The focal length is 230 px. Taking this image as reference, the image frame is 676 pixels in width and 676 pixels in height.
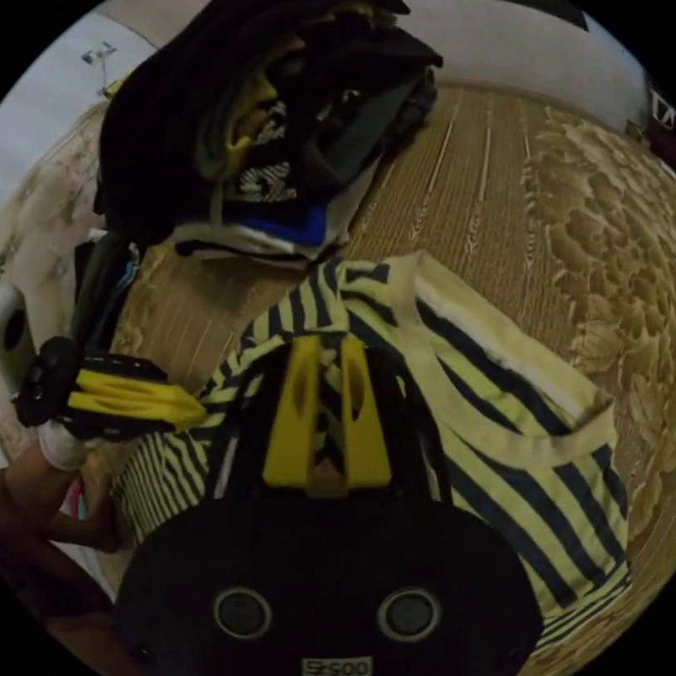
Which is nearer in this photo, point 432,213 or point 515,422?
point 515,422

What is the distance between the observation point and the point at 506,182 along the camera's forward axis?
25.2 cm

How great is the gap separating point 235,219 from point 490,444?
14.65 inches

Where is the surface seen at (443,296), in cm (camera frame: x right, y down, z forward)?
(11.9, -4.7, 24.6)

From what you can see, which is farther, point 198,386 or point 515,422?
point 198,386

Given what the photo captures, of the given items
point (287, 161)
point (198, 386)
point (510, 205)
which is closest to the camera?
point (287, 161)

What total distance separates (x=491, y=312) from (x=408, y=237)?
144 millimetres

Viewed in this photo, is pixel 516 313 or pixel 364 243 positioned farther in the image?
pixel 364 243

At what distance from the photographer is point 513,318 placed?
21.6 centimetres

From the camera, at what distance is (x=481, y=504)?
173 millimetres

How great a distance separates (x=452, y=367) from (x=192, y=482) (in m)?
0.445

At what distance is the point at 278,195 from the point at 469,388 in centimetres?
26.7

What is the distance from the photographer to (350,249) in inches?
12.53

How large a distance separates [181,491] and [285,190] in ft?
1.674

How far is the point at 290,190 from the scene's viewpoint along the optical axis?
19.1cm

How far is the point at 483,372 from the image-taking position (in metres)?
0.211

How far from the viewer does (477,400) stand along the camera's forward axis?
206 mm

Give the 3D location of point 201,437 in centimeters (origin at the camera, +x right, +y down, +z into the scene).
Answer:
(-22.2, 16.1, 31.9)

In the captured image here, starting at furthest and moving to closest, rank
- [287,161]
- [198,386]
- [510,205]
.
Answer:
[198,386], [510,205], [287,161]

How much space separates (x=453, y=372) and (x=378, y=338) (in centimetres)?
9.0

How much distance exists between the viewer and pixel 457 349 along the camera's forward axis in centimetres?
22.7

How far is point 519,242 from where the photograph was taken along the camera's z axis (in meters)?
0.229

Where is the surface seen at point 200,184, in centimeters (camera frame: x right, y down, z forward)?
(-15.0, -17.3, 20.1)
